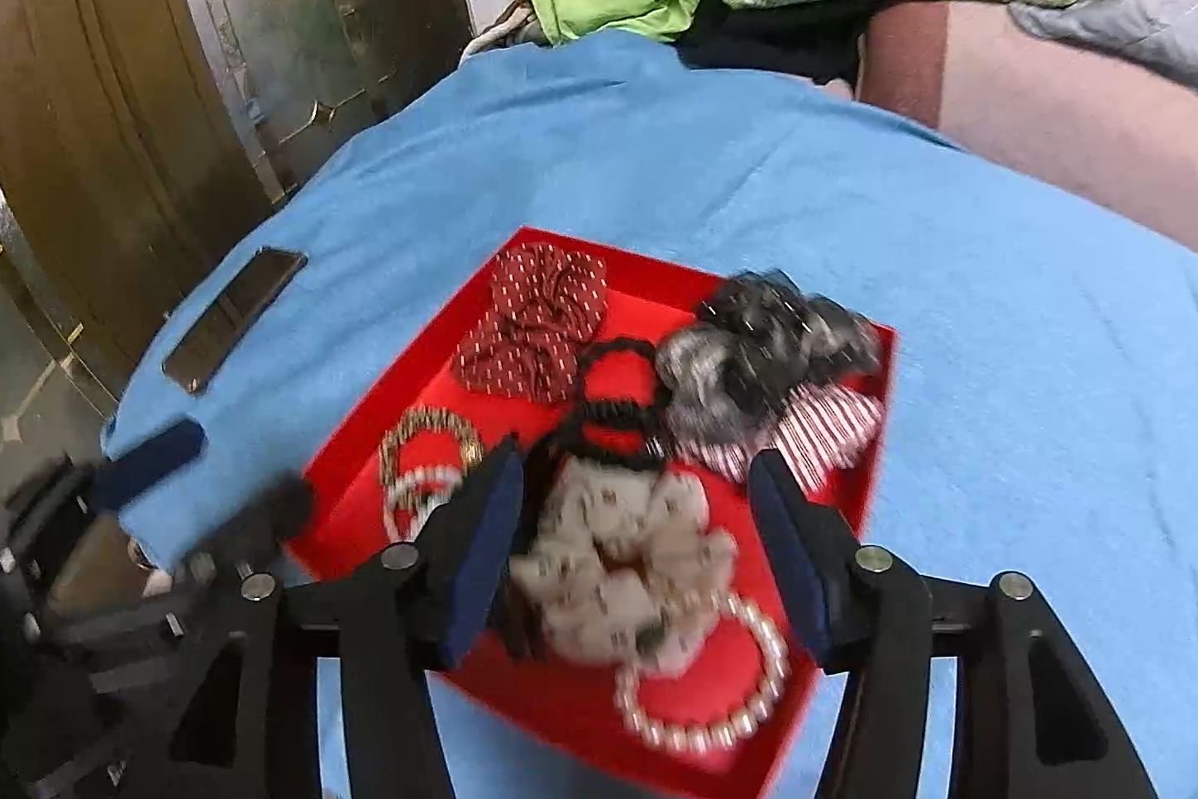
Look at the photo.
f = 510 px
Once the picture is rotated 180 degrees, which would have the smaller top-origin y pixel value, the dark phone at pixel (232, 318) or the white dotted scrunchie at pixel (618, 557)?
The white dotted scrunchie.
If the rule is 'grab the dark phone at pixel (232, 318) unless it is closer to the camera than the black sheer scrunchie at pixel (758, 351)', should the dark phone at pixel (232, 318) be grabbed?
Yes.
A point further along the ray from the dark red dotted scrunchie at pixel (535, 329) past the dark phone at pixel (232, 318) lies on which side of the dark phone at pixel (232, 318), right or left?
Left.
